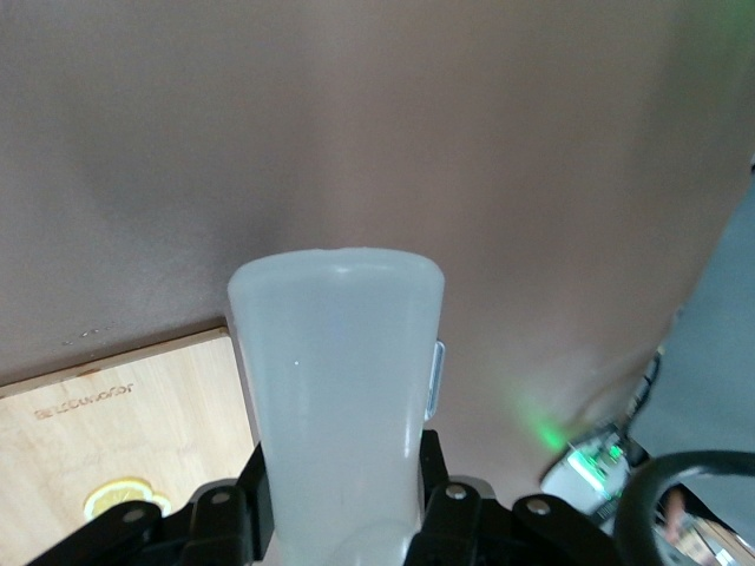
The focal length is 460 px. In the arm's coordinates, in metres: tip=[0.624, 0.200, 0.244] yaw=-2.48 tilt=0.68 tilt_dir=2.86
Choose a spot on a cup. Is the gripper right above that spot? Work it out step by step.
Cup: pixel (336, 324)
Where the gripper would land: (218, 183)
Error right in the image ≈ -0.003 m
Error up in the image ≈ 0.066 m, after correcting for the viewing angle (in raw pixels, the point is below the landing spot)
Image right, in the arm's axes = (cos(yaw), sin(yaw)) = (cos(-2.48), sin(-2.48)) = (-0.789, -0.614)
Image up, in the arm's axes = (-sin(yaw), cos(yaw)) = (0.614, -0.789)
Move = error right × image right + error up × image up = -0.003 × (-0.789, -0.614) + 0.066 × (0.614, -0.789) = (0.043, -0.050) m
New position = tip + move = (0.624, 0.200) + (0.043, -0.050) = (0.667, 0.150) m
Length of the move = √(0.043² + (-0.050)²) = 0.066 m
Lined up (within 0.02 m)? 0.066 ≥ 0.02, so no
